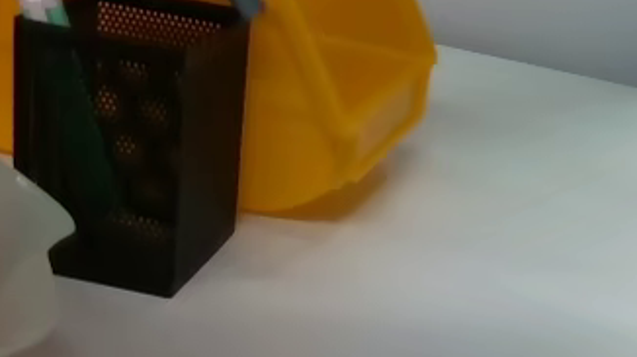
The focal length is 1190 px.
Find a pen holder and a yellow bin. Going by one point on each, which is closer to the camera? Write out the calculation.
Pen holder: pixel (127, 96), depth ≈ 46.7 cm
Yellow bin: pixel (344, 53), depth ≈ 65.8 cm
Depths: 46.7 < 65.8
Closer to the camera: pen holder
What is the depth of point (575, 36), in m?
0.908
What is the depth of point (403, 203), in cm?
61.6
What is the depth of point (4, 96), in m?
0.585
